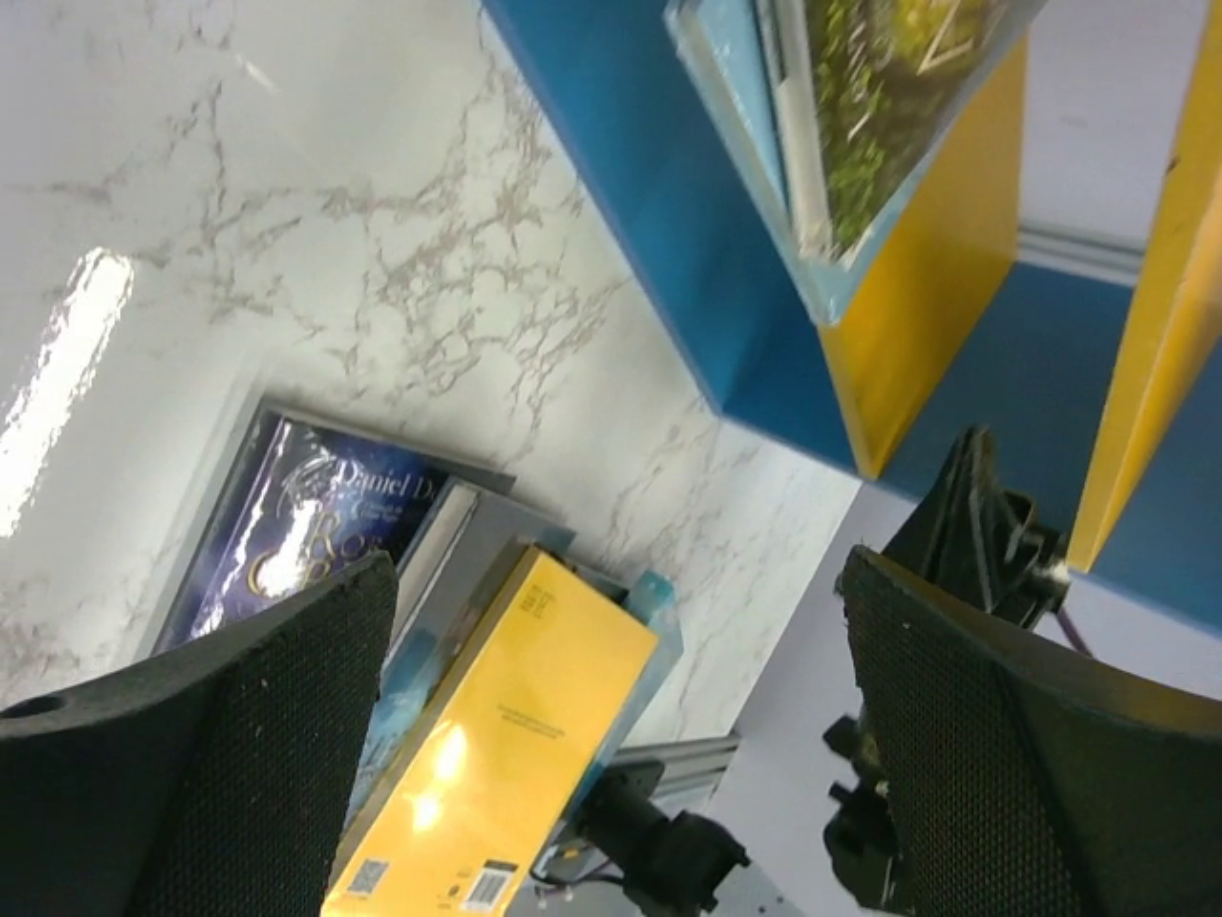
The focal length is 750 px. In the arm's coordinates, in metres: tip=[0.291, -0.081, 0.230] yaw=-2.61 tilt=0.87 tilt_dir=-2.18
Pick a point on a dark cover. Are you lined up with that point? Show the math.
Dark cover: pixel (316, 495)
Spot straight below the gripper: (182, 301)
Gap right in the image ≈ 0.023 m
Gap up in the image ≈ -0.091 m
Image right, in the arm's axes = (cos(yaw), sin(yaw)) = (cos(-2.61), sin(-2.61)) = (-0.862, -0.507)
Image up, in the arm's axes = (-sin(yaw), cos(yaw)) = (0.507, -0.862)
Move = gap right × image right + gap up × image up = 0.023 × (-0.862, -0.507) + (-0.091) × (0.507, -0.862) = (-0.066, 0.067) m
Goal = tip + move = (0.291, -0.081) + (-0.066, 0.067) = (0.225, -0.014) m
Length of the move = √((-0.066)² + 0.067²) = 0.094 m
Lined up (within 0.02 m)? 0.094 ≥ 0.02, so no
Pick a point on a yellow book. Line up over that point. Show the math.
Yellow book: pixel (455, 822)
Spot straight below the gripper: (182, 301)
Gap right in the image ≈ 0.035 m
Gap up in the image ≈ -0.304 m
Image right, in the arm's axes = (cos(yaw), sin(yaw)) = (cos(-2.61), sin(-2.61)) = (-0.862, -0.507)
Image up, in the arm's axes = (-sin(yaw), cos(yaw)) = (0.507, -0.862)
Move = gap right × image right + gap up × image up = 0.035 × (-0.862, -0.507) + (-0.304) × (0.507, -0.862) = (-0.184, 0.244) m
Goal = tip + move = (0.291, -0.081) + (-0.184, 0.244) = (0.107, 0.163) m
Length of the move = √((-0.184)² + 0.244²) = 0.306 m
Lined up before moving (within 0.02 m)? 0.306 ≥ 0.02, so no
